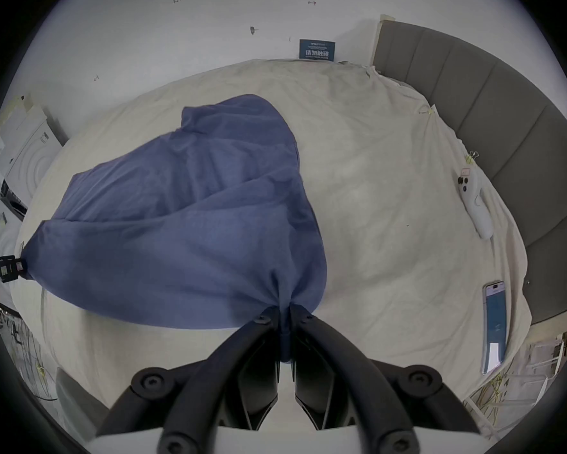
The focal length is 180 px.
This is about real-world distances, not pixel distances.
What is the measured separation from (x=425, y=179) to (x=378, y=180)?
96 mm

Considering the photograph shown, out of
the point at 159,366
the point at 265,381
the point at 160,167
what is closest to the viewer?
the point at 265,381

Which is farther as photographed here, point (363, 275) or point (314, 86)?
point (314, 86)

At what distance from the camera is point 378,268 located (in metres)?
0.18

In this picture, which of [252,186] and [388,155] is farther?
[388,155]

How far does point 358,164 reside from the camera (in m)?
0.24

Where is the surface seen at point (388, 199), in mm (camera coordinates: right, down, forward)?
(142, -38, 219)

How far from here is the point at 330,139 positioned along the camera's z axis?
0.883 ft

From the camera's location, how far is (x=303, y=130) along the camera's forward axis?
0.922 feet

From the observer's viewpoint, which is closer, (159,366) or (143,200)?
(159,366)

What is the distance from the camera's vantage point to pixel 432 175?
234mm

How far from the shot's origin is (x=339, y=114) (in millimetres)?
304

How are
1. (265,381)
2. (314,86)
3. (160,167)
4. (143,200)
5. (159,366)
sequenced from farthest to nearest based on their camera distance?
(314,86)
(160,167)
(143,200)
(159,366)
(265,381)

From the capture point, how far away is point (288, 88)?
0.37 m

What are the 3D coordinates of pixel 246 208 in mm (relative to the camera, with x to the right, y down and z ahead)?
(-40, -20, 192)

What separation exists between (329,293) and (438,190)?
246mm

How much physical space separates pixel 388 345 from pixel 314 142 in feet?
0.96

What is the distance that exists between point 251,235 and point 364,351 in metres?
0.17

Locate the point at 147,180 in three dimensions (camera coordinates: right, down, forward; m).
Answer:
(-0.214, -0.073, 0.229)

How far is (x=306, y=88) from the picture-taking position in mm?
372

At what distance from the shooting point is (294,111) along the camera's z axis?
0.31m

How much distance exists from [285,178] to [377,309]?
181 mm

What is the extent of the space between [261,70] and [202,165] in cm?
54.2
